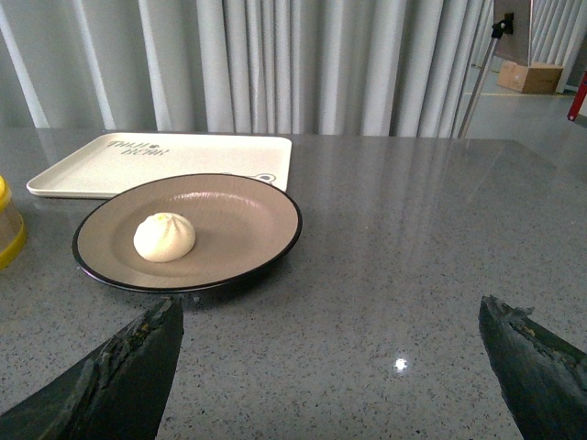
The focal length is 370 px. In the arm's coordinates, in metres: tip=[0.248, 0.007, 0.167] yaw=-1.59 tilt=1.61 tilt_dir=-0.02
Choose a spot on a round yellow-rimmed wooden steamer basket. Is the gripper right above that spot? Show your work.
Round yellow-rimmed wooden steamer basket: at (13, 233)
Going straight down, the gripper lands: below the picture
Gap right in the picture ≈ -0.318 m
Gap up in the picture ≈ 0.270 m
Picture right, in the arm's axes = (cos(yaw), sin(yaw)) = (cos(-1.59), sin(-1.59)) = (-0.019, -1.000)
Picture up, in the arm's axes = (-sin(yaw), cos(yaw)) = (1.000, -0.019)
Move = gap right × picture right + gap up × picture up = -0.318 × (-0.019, -1.000) + 0.270 × (1.000, -0.019) = (0.276, 0.313) m
New position = tip + move = (0.248, 0.007) + (0.276, 0.313) = (0.524, 0.320) m
Length of the move = √(0.276² + 0.313²) = 0.417 m
Lined up (within 0.02 m)? 0.417 ≥ 0.02, so no
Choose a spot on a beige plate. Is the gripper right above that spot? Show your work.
Beige plate: at (245, 220)
Going straight down, the gripper lands: below the picture
Gap right in the picture ≈ -0.066 m
Gap up in the picture ≈ 0.300 m
Picture right, in the arm's axes = (cos(yaw), sin(yaw)) = (cos(-1.59), sin(-1.59)) = (-0.019, -1.000)
Picture up, in the arm's axes = (-sin(yaw), cos(yaw)) = (1.000, -0.019)
Move = gap right × picture right + gap up × picture up = -0.066 × (-0.019, -1.000) + 0.300 × (1.000, -0.019) = (0.301, 0.060) m
New position = tip + move = (0.248, 0.007) + (0.301, 0.060) = (0.549, 0.067) m
Length of the move = √(0.301² + 0.060²) = 0.307 m
Lined up (within 0.02 m)? 0.307 ≥ 0.02, so no
